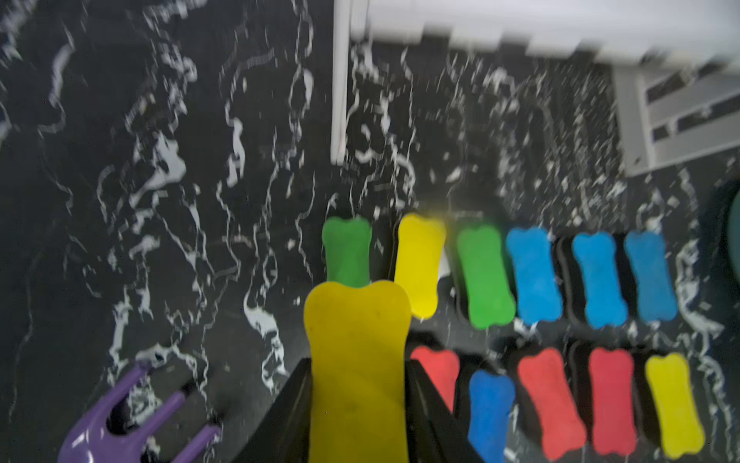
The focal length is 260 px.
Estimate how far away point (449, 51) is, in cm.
24.8
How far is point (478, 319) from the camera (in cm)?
19.8
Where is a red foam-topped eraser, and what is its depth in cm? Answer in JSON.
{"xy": [540, 372], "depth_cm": 19.7}
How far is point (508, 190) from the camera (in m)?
0.236
